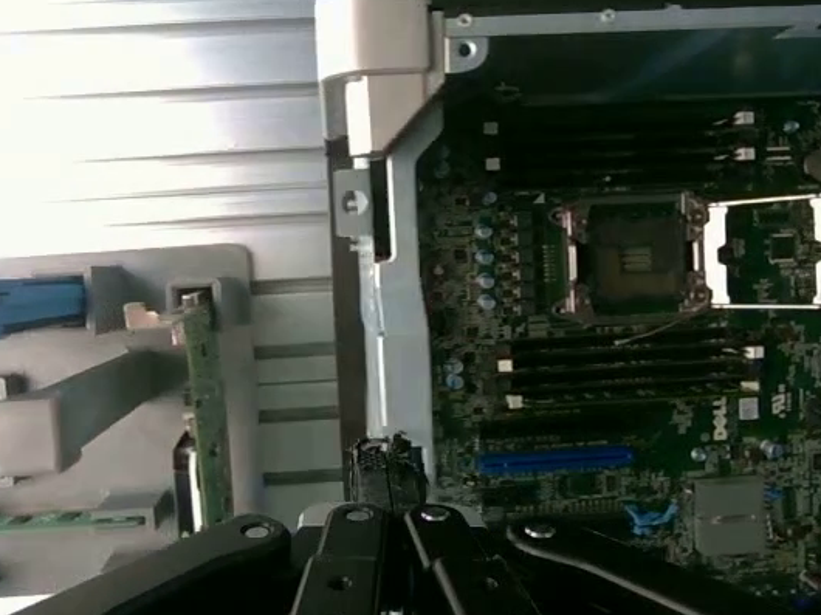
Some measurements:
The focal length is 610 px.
### Planning a pinch grasp on the CPU socket seen at column 634, row 247: how wide is it? Reply in plain English.
About 81 mm, judging by the image.

